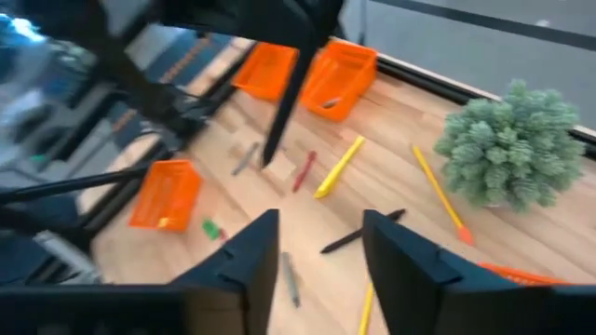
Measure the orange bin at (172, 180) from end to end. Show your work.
True size: about 15.5 cm
Endpoints: (156, 228), (180, 160)
Size in pixels = sqrt((180 - 156)^2 + (228 - 160)^2) = 72 px
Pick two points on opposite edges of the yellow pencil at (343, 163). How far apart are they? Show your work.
True size: about 13.5 cm
Endpoints: (318, 197), (363, 138)
Size in pixels = sqrt((363 - 318)^2 + (197 - 138)^2) = 74 px
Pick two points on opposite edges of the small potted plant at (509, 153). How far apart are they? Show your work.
True size: about 12.3 cm
Endpoints: (499, 101), (522, 210)
Size in pixels = sqrt((522 - 499)^2 + (210 - 101)^2) = 111 px
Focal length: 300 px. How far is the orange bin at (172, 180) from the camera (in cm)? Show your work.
Depth = focal length * true size / size in pixels = 300 * 15.5 / 72 = 64.6 cm
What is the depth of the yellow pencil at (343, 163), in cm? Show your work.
Depth = focal length * true size / size in pixels = 300 * 13.5 / 74 = 54.7 cm
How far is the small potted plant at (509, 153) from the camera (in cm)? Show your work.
Depth = focal length * true size / size in pixels = 300 * 12.3 / 111 = 33.2 cm
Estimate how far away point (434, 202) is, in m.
0.447
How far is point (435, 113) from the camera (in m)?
0.512
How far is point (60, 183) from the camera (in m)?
0.633
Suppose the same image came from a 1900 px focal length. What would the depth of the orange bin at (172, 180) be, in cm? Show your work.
Depth = focal length * true size / size in pixels = 1900 * 15.5 / 72 = 409.0 cm
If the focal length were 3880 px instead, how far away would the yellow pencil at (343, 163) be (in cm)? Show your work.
Depth = focal length * true size / size in pixels = 3880 * 13.5 / 74 = 707.8 cm
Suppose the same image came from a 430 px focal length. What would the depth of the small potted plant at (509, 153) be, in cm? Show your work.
Depth = focal length * true size / size in pixels = 430 * 12.3 / 111 = 47.6 cm
